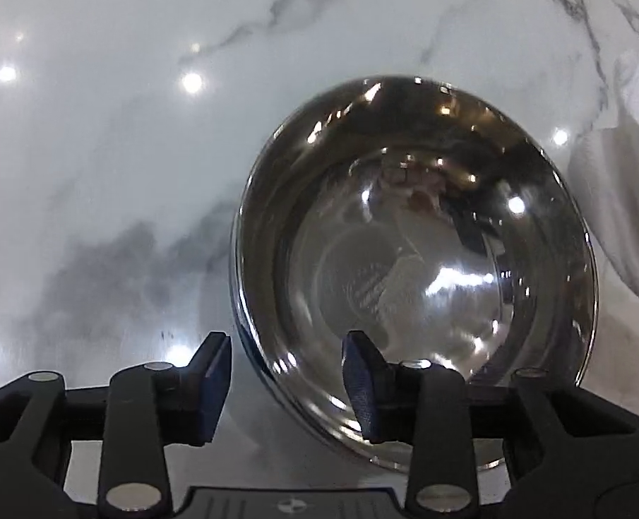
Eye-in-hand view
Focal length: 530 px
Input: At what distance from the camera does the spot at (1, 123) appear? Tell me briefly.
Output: About 7.4 inches.
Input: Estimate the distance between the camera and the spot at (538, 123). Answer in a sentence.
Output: I'd say 11.0 inches.
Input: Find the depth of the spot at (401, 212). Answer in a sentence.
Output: The depth is 7.3 inches.
